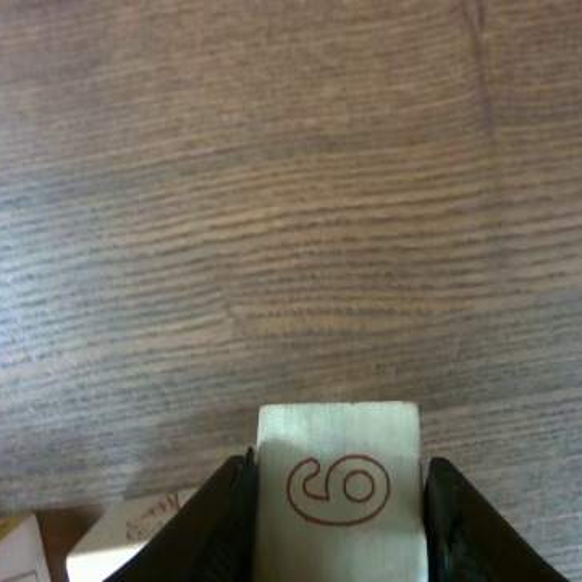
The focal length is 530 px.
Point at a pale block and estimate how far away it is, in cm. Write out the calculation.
Position in the image: (340, 532)
Endpoints: (261, 492), (421, 492)
Size in pixels = 421 - 261 = 160 px
Actual size ~ 2.8 cm
Distance from the camera = focal length * actual size / size in pixels = 530 * 2.8 / 160 = 9.3 cm
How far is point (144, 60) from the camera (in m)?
0.14
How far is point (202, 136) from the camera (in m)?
0.14
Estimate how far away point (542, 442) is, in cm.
14.3
